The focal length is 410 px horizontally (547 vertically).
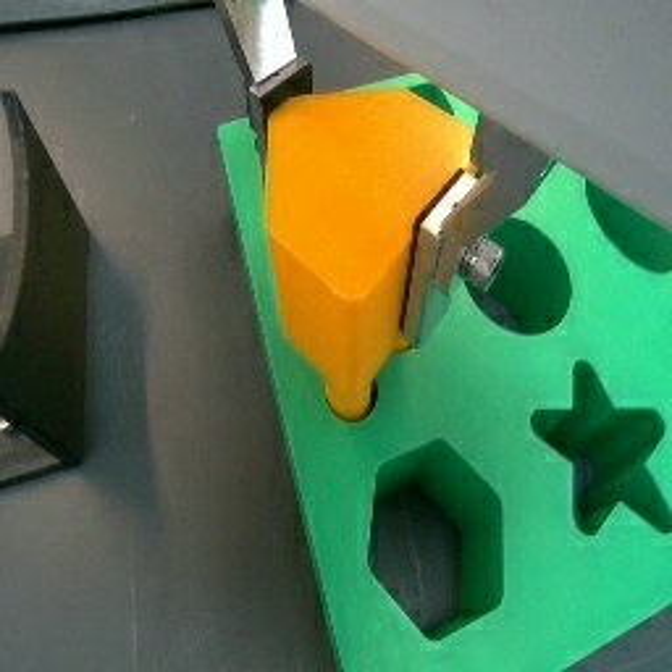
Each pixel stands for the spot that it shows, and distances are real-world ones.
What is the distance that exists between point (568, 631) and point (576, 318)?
0.327 feet

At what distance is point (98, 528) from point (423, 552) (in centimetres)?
15.5

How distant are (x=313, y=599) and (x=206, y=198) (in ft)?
0.65

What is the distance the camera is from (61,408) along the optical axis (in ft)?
0.63

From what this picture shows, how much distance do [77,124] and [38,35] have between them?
3.72 inches

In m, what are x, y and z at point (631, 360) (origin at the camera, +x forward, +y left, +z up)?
(0.179, -0.133, -0.008)

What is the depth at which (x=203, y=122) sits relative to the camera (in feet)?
0.99

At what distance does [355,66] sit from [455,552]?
11.01 inches

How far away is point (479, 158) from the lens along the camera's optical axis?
9.4cm

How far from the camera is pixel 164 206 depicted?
0.27m

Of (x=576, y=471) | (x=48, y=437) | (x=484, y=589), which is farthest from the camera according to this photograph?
(x=576, y=471)

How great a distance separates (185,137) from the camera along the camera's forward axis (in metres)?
0.29

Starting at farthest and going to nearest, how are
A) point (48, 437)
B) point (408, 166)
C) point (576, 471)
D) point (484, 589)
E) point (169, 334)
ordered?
point (169, 334) → point (576, 471) → point (48, 437) → point (484, 589) → point (408, 166)

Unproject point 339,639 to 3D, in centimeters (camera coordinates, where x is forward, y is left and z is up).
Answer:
(13.6, -0.4, -7.6)

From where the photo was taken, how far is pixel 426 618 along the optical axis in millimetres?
183

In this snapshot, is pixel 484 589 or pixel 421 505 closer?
pixel 484 589

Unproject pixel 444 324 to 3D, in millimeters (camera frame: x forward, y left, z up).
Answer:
(184, -52, 4)

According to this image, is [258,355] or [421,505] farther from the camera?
[258,355]

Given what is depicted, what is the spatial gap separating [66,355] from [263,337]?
0.11m

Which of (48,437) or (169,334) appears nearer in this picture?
(48,437)

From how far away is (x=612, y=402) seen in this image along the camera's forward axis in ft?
0.56

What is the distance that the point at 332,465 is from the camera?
0.16 metres

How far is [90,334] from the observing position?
23.3 cm
